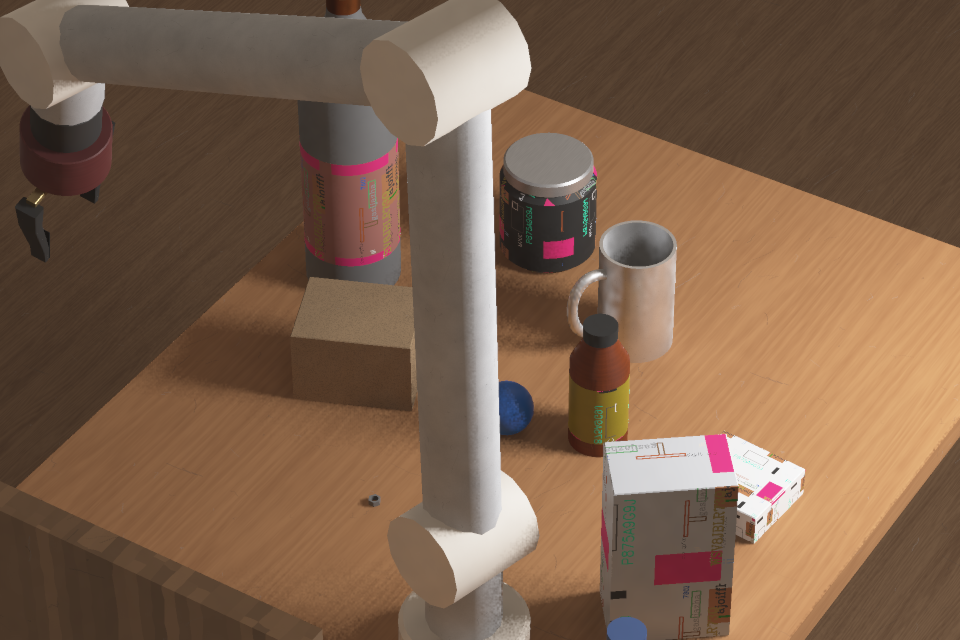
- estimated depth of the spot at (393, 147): 2.8 metres
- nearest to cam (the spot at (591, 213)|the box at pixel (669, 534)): the box at pixel (669, 534)
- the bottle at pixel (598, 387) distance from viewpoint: 2.7 metres
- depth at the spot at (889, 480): 2.7 metres
